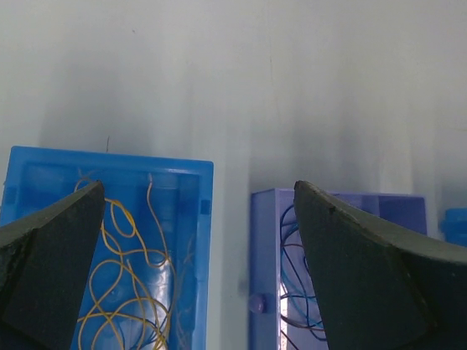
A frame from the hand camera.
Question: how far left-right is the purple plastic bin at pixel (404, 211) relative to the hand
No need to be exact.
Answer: Right: 226 millimetres

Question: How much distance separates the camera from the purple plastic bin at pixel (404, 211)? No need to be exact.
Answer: 358 millimetres

